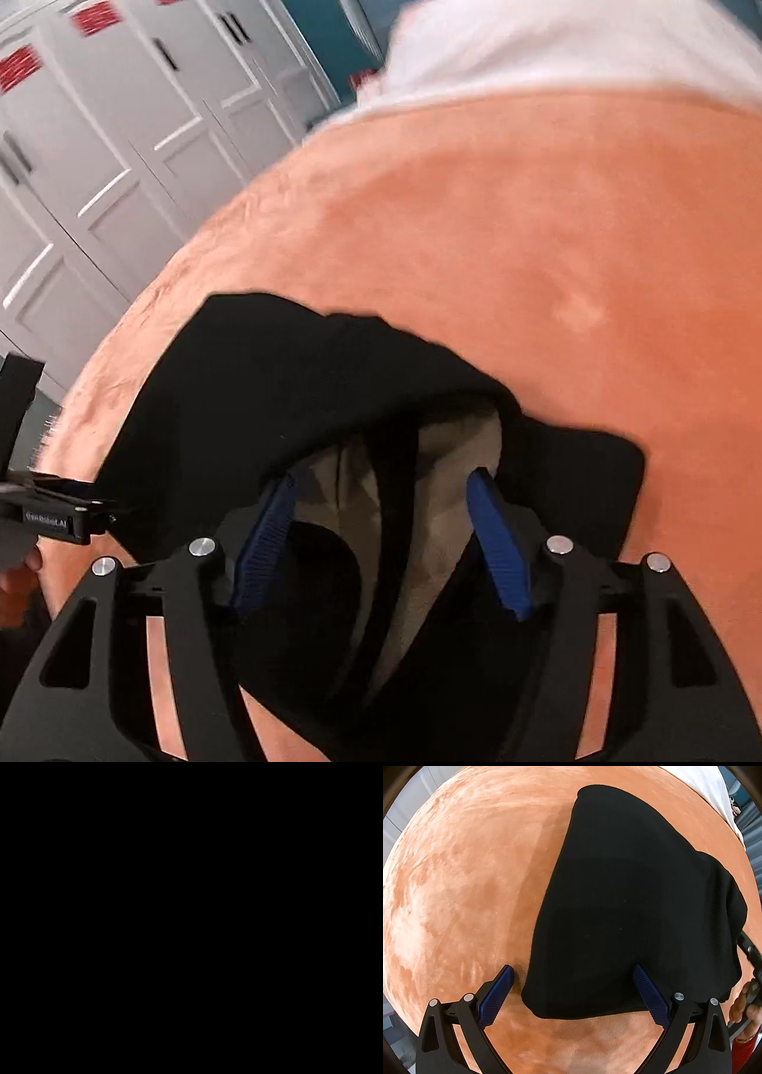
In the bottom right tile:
Input: farther from camera: the surface at (577,862) than the surface at (482,1020)? Return JSON.
Output: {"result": true}
Input: depth from camera for the black pants seen at (632,898)
In cm, please. No need to be exact. Return JSON.
Output: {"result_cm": 12}
Input: Which one is closer to the lens, the surface at (643,975) or the orange blanket seen at (466,884), in this image? Return JSON.
Output: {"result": "surface at (643,975)"}
Input: Are the camera and the surface at (526,1008) separated by more than 5 centimeters? Return JSON.
Output: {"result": true}
Input: The black pants seen at (632,898) is how far from the orange blanket seen at (466,884)? In cm, please. No need to be exact. Return JSON.
Output: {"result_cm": 17}
Input: Please tell me the depth of the surface at (512,1037) as seen from the camera. In cm, please. No need to be exact. Return JSON.
Output: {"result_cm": 10}
